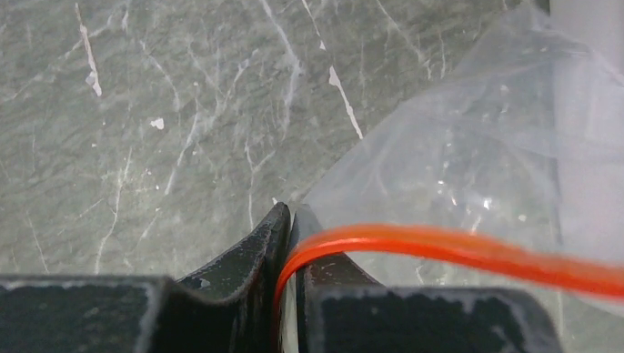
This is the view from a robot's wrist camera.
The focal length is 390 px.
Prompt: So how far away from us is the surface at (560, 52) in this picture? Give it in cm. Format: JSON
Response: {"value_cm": 39.6}

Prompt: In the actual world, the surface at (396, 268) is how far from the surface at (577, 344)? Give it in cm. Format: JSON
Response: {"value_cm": 17.9}

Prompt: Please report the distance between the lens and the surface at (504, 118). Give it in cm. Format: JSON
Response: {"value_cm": 39.9}

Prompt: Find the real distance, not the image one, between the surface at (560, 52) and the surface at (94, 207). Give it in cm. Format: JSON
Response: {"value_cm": 48.2}

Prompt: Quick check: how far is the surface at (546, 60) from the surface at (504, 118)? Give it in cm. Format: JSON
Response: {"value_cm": 7.7}

